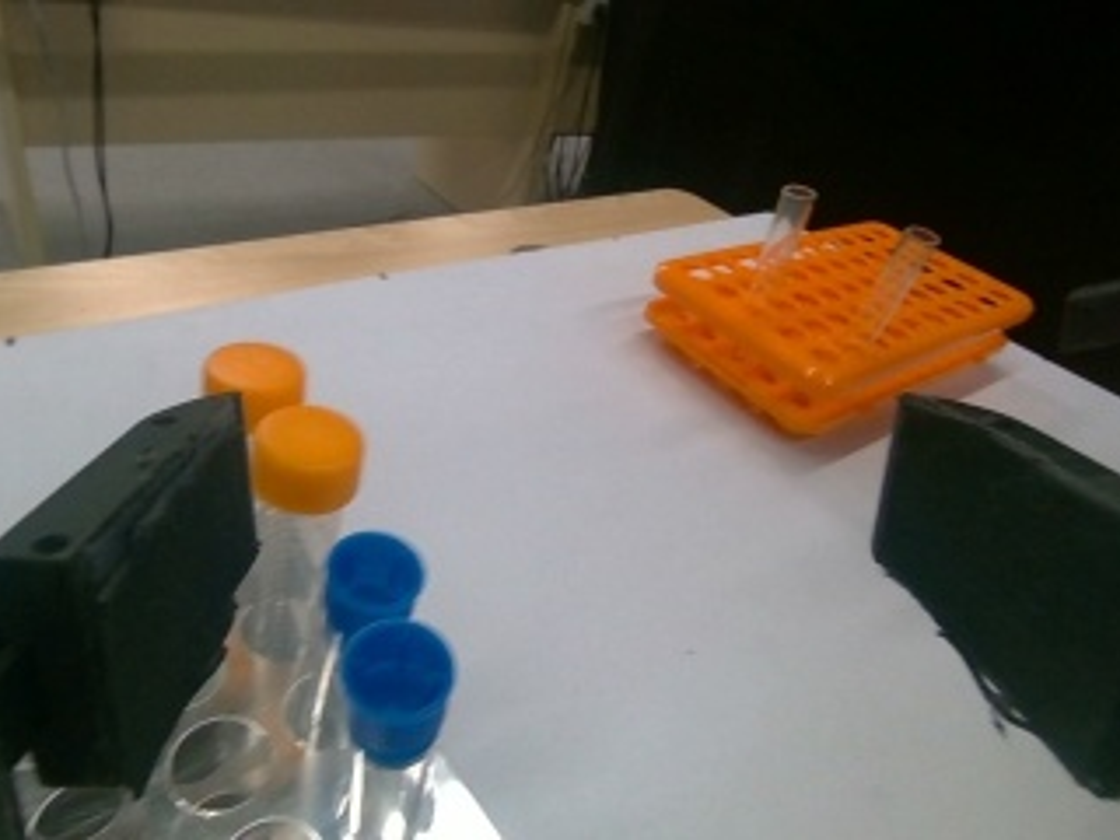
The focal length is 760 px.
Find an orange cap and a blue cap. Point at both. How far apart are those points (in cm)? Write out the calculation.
Orange cap: at (309, 439), depth ≈ 14.0 cm
Blue cap: at (376, 568), depth ≈ 12.8 cm
Gap in the image plane ≈ 2.6 cm
Depth gap = 14.0 - 12.8 = 1.2 cm
Straight-line distance = √(gap in the image plane² + depth gap²) = √(2.6² + 1.2²) = 2.9 cm
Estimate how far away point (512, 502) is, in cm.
32.6
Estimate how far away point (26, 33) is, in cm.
123.1
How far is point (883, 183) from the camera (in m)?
1.158
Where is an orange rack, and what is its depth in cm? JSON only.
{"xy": [771, 327], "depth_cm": 39.4}
